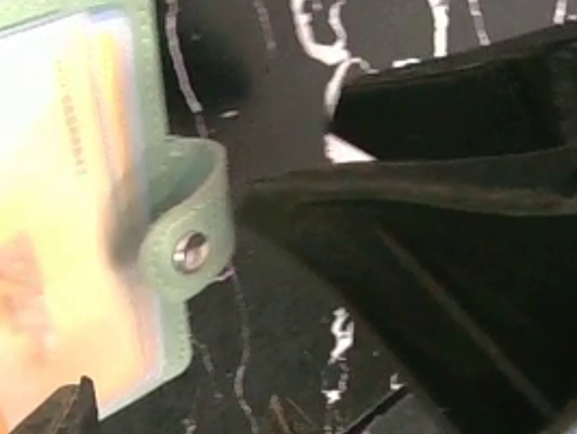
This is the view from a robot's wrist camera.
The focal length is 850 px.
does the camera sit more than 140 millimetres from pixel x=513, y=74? yes
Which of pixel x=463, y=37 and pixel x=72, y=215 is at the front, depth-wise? pixel x=72, y=215
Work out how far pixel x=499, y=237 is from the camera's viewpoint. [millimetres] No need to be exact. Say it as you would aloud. one hundred fifty-five millimetres
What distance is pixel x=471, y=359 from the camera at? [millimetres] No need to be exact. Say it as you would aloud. one hundred seventy millimetres
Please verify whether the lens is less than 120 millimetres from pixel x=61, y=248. no
